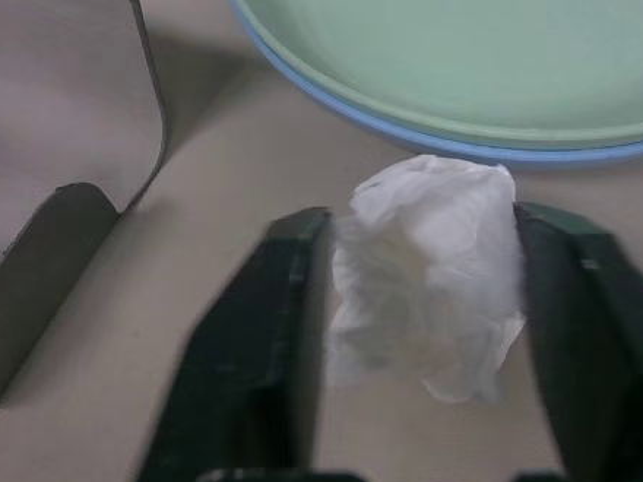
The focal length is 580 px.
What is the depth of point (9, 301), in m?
0.126
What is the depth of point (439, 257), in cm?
9.7
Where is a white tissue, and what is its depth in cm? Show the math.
Pixel: (428, 254)
Edges: (422, 379), (438, 158)
Size in pixels = √((438 - 422)² + (379 - 158)²) = 222 px
Real size ≈ 4.0 cm
Depth = focal length · real size / size in pixels = 580 · 4.0 / 222 = 10.5 cm
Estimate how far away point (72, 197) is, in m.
0.137
